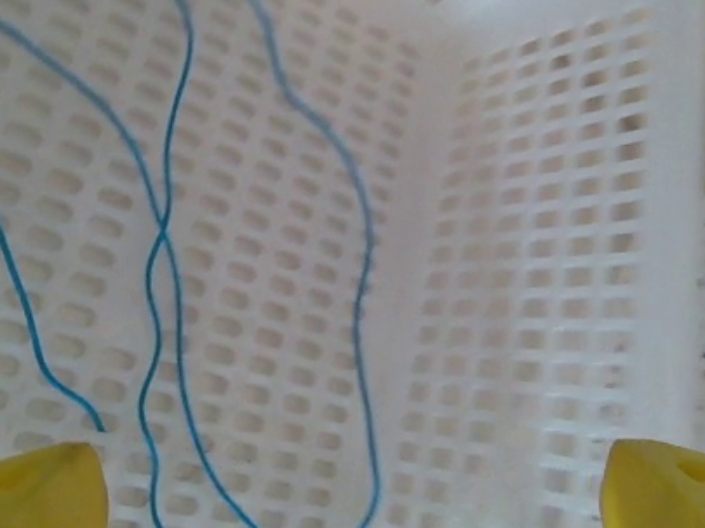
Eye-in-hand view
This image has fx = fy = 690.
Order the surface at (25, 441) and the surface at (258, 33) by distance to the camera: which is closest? surface at (25, 441)
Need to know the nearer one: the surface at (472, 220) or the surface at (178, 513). surface at (178, 513)
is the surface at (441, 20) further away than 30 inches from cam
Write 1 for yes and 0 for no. 0
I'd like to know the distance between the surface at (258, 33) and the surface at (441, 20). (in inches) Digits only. 3.2
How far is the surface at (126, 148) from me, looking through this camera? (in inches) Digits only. 8.5
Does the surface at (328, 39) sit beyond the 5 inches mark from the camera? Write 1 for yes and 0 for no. 1
